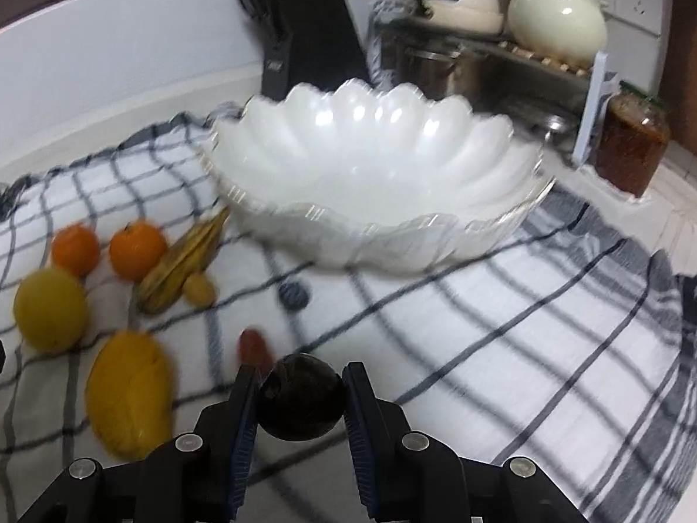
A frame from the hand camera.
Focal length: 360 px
Prompt: Between the yellow round fruit at pixel (52,313) and the dark round fruit at pixel (300,403), which one is actually smaller?
Response: the dark round fruit

Prompt: Which way, left or right, should the dark round fruit at pixel (300,403) be dragged across the image to reach the yellow round fruit at pixel (52,313)?
Response: left

Prompt: quick one: does the dark round fruit at pixel (300,403) move right or left to get to the checked cloth at pixel (564,350)?
Response: right

Prompt: to bring the checked cloth at pixel (564,350) to the dark round fruit at pixel (300,403), closer to camera or farther from camera?
Response: closer

Prompt: With respect to the dark round fruit at pixel (300,403), where is the yellow round fruit at pixel (52,313) in depth from the camera: closer or farther?
Response: farther

